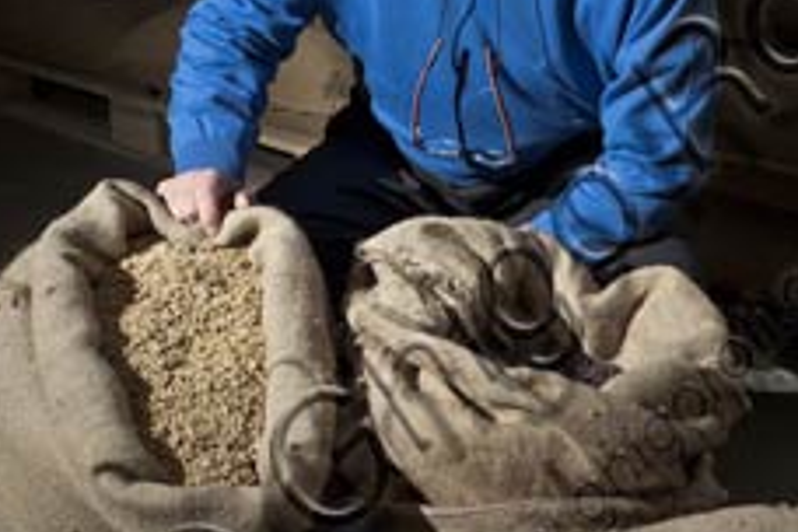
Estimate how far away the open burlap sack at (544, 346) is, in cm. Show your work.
Edges: (355, 361), (736, 363)
Real size ≈ 37.0 cm
Apparent size = √((736 - 355)² + (363 - 361)²) = 381 px
Focal length ≈ 1780 px
Depth = focal length × real size / apparent size = 1780 × 37.0 / 381 = 172.9 cm
